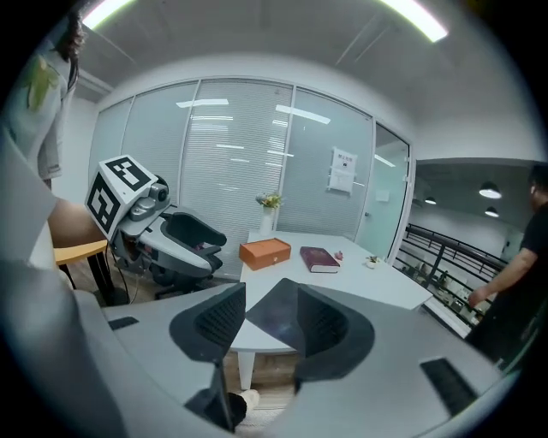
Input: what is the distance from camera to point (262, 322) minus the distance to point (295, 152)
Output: -37.2 in.
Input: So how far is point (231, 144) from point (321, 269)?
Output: 52.7 in.
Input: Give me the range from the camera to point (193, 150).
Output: 44.8 in.
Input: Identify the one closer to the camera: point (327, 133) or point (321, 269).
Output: Point (321, 269).
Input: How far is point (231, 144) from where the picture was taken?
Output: 46.0 in.
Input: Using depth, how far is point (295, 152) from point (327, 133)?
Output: 18.1 in.
